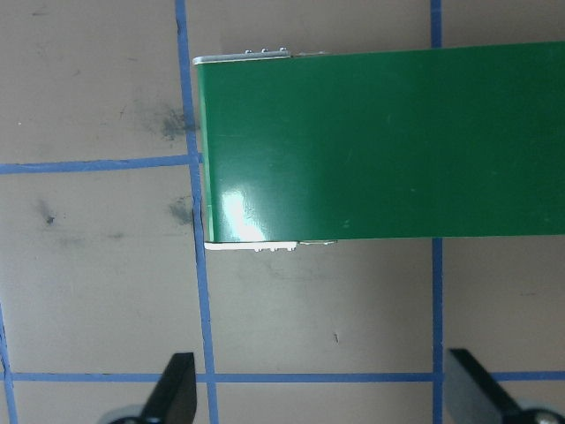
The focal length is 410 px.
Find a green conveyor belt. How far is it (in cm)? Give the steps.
Position in the image: (380, 142)
Edges: (379, 52), (385, 238)
Size in pixels = √((385 - 379)² + (238 - 52)²) = 186 px
Real size ≈ 15.0 cm
Depth = focal length × real size / size in pixels = 410 × 15.0 / 186 = 33.1 cm
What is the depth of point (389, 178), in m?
0.336
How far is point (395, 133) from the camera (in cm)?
33.2
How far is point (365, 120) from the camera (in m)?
0.332
